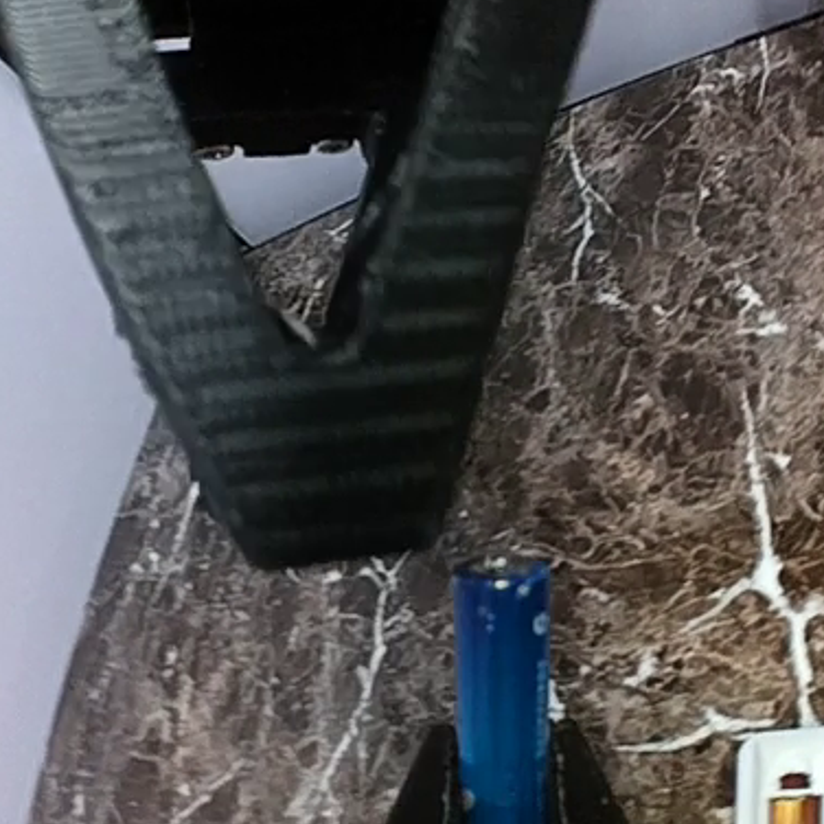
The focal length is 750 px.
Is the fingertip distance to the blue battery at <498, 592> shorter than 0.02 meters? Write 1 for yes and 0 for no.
0
